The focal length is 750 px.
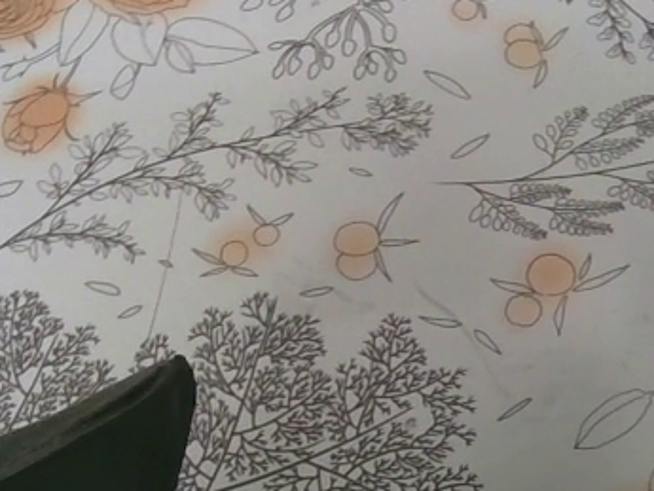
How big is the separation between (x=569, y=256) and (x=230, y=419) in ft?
0.29

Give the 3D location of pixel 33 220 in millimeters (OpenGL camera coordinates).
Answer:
(-74, 6, -202)

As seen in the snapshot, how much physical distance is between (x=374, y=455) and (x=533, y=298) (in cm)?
5.2

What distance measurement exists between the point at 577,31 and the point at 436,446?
114mm

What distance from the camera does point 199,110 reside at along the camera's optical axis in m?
0.20

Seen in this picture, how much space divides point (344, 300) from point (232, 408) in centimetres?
3.6

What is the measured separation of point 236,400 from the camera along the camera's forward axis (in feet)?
0.58

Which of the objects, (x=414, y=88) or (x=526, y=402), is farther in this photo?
(x=414, y=88)

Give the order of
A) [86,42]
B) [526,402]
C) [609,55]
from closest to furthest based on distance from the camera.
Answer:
[526,402] → [609,55] → [86,42]

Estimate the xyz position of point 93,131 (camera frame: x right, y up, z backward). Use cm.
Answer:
(-6.0, 3.0, -20.7)

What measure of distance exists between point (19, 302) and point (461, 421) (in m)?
0.11

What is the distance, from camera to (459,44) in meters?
0.20

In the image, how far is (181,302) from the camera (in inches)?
7.40

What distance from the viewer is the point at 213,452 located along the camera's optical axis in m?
0.17

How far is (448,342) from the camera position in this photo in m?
0.17

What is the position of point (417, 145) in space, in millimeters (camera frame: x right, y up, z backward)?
(23, 25, -190)

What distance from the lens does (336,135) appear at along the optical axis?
7.68 inches

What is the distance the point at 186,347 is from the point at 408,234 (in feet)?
0.20

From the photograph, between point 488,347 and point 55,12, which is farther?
point 55,12

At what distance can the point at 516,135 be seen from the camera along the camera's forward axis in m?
0.19

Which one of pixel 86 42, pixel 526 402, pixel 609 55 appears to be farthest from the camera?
pixel 86 42

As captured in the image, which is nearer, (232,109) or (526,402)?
(526,402)

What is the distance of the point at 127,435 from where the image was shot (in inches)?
4.86
